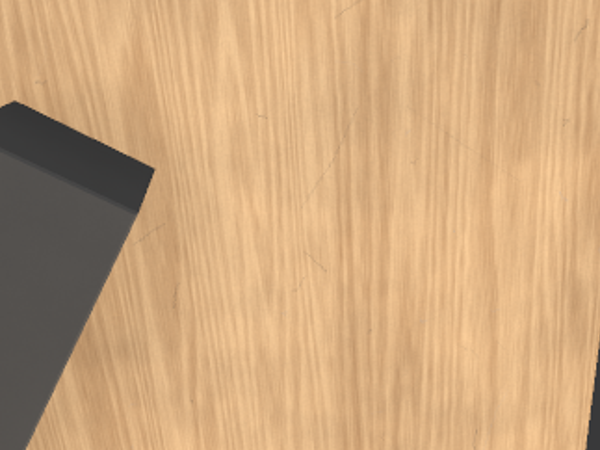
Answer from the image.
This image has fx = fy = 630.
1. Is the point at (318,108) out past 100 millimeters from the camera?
Yes.
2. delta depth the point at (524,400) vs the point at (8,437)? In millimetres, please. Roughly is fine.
72 millimeters behind.
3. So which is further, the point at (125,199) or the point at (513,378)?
The point at (513,378) lies farther out.
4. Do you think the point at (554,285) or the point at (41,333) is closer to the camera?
Closer: the point at (41,333)
